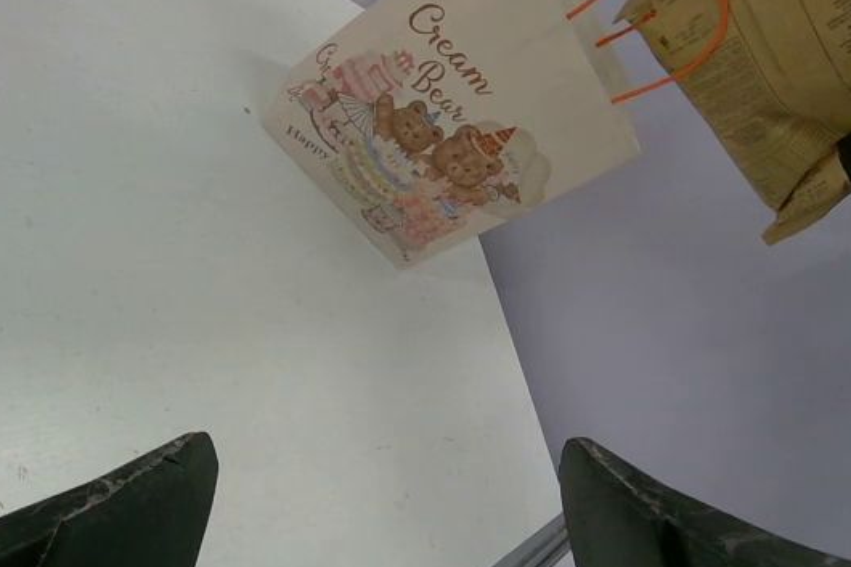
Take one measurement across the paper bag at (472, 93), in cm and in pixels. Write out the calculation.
Real size ~ 26.6 cm
Edge pixels: (311, 175), (579, 40)
Apparent size = sqrt((579 - 311)**2 + (175 - 40)**2) = 300 px
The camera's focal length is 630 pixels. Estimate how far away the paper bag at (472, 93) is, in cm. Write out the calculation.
Depth = focal length * real size / apparent size = 630 * 26.6 / 300 = 55.9 cm
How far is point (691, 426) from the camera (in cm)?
81.0
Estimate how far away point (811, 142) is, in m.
0.47
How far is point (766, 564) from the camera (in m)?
0.07
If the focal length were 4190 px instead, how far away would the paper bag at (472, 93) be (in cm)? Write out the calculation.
Depth = focal length * real size / apparent size = 4190 * 26.6 / 300 = 371.5 cm
